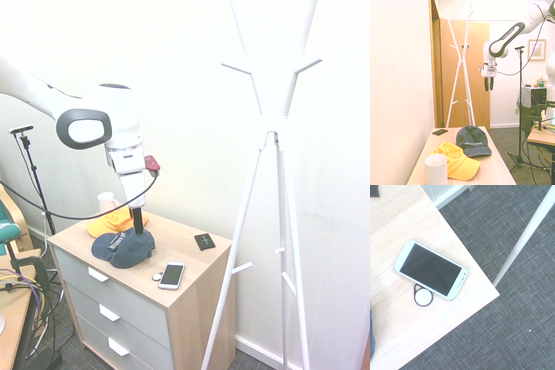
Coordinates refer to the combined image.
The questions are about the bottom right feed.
Question: Quick sanity check: point [528, 349] more than 60 cm out from the camera? Write 1 for yes and 0 for no.
Answer: 1

Question: Quick sanity check: point [423, 261] more than 93 cm out from the camera? Write 1 for yes and 0 for no.
Answer: 0

Question: Quick sanity check: point [470, 247] more than 200 cm out from the camera? Write 1 for yes and 0 for no.
Answer: 0

Question: Quick sanity check: the white phone located at [431, 270] more than 20 cm out from the camera? Write 1 for yes and 0 for no.
Answer: 1

Question: Quick sanity check: the round tag located at [423, 296] more than 28 cm out from the camera? Write 1 for yes and 0 for no.
Answer: 1

Question: Quick sanity check: point [510, 321] more than 200 cm out from the camera? Write 1 for yes and 0 for no.
Answer: 0

